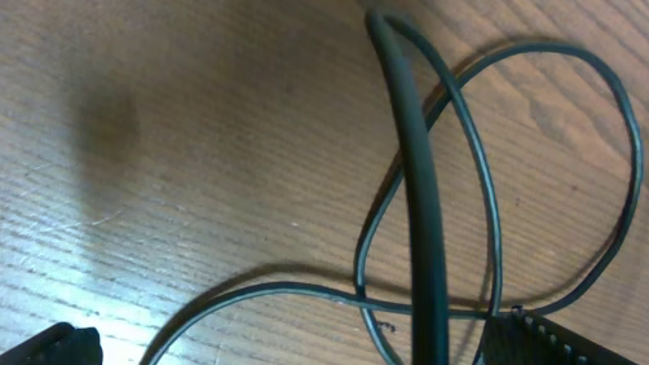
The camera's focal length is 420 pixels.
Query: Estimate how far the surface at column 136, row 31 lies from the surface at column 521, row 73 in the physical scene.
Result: 171 millimetres
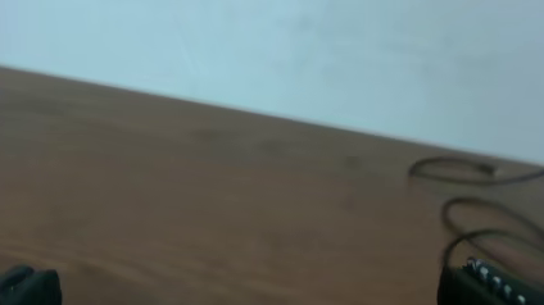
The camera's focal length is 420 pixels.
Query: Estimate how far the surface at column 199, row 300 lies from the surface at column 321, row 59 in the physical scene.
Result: 394 millimetres
